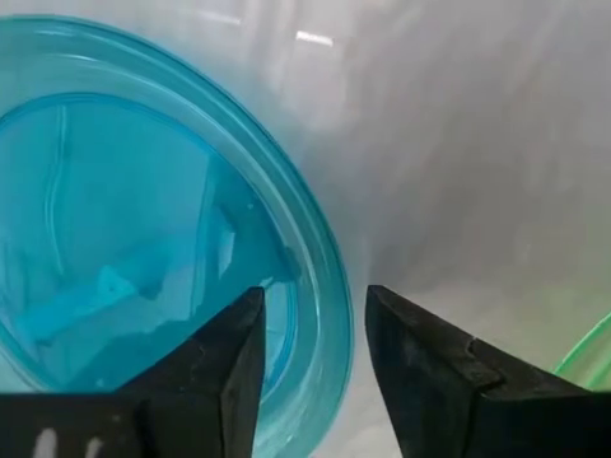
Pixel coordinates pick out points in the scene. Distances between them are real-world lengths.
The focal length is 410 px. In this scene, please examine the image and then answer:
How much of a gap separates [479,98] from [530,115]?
0.040 feet

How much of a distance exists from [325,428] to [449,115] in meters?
0.11

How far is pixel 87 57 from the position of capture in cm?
10.7

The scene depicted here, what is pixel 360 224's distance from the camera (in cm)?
11.3

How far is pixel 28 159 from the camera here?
0.12 meters

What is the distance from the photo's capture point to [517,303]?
11.4 centimetres

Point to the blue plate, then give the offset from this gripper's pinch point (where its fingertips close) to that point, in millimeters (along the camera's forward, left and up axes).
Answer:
(99, 242), offset (18, 69, 16)

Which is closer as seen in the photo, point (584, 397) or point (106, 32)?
point (584, 397)

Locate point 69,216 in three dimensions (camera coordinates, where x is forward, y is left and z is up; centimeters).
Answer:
(12.7, 7.6, 0.4)

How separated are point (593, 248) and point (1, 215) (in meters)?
0.18

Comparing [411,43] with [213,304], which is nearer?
[411,43]

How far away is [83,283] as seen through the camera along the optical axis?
0.440 feet

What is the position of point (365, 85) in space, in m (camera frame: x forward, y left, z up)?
(0.101, -0.014, 0.035)

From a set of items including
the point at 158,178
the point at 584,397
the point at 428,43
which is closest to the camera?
the point at 584,397

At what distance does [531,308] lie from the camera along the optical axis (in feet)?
0.37

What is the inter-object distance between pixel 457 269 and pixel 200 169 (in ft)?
0.25

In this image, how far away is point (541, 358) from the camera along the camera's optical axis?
118 mm

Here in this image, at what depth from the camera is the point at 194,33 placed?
10.2cm
